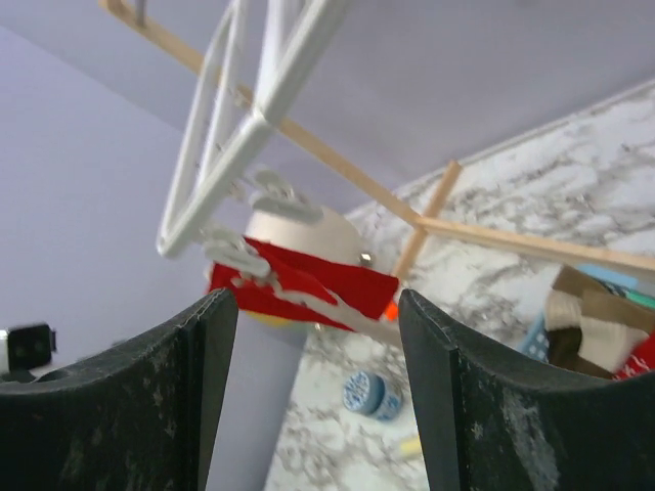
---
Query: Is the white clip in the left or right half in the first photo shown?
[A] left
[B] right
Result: [A]
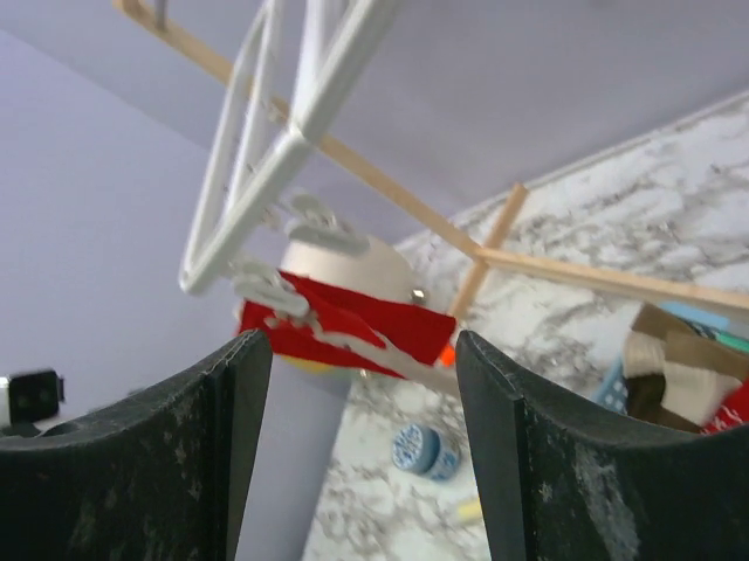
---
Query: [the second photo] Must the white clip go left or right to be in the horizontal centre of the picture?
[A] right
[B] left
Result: [A]
